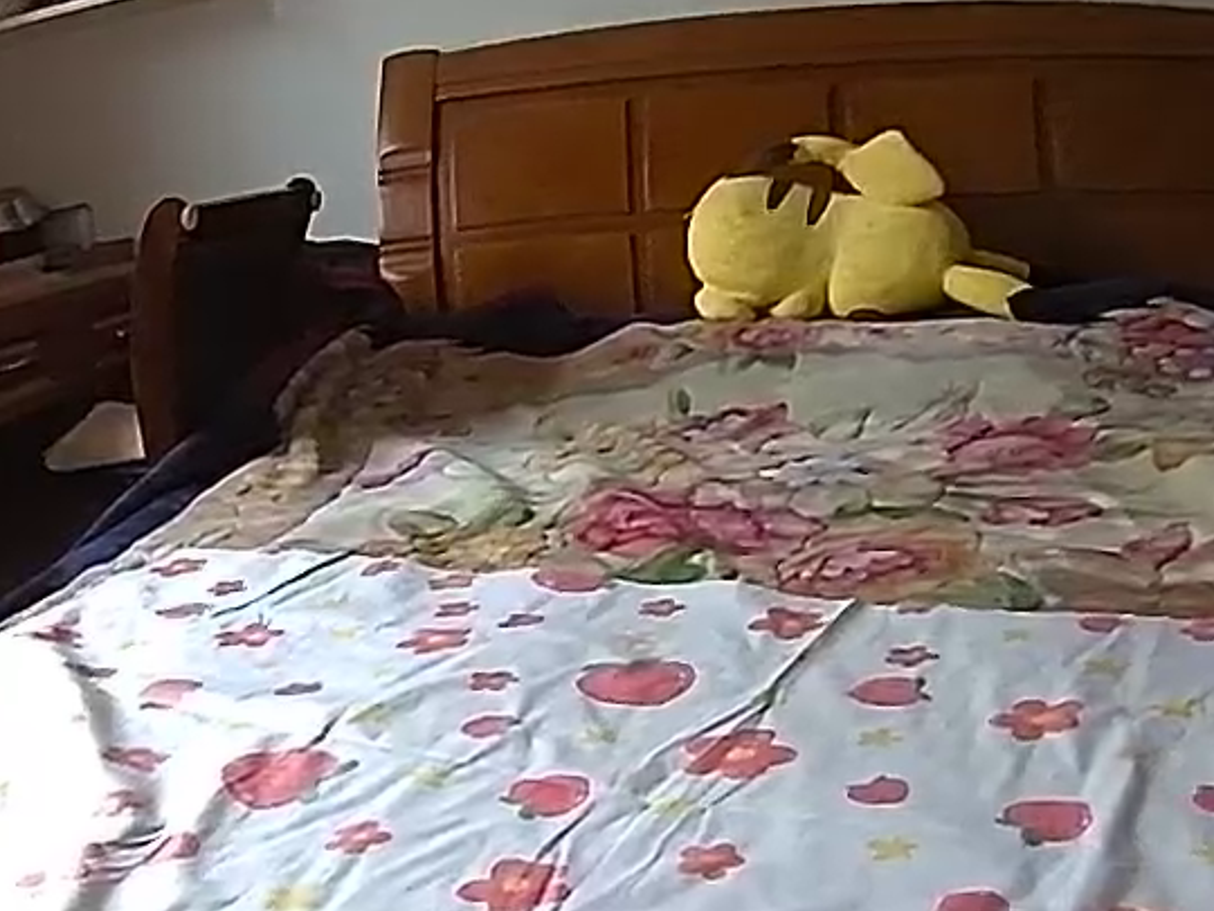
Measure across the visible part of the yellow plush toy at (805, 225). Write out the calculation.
Real size ≈ 35.6 cm
Edges: (688, 228), (958, 222)
Size in the image = sqrt((958 - 688)^2 + (228 - 222)^2) = 270 px
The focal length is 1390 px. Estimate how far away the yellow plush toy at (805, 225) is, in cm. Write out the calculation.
Depth = focal length * real size / size in the image = 1390 * 35.6 / 270 = 183.3 cm
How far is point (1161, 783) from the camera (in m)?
0.673
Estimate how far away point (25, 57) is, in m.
2.024
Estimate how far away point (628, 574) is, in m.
1.062
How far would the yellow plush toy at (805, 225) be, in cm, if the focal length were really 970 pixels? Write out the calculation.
Depth = focal length * real size / size in the image = 970 * 35.6 / 270 = 127.9 cm
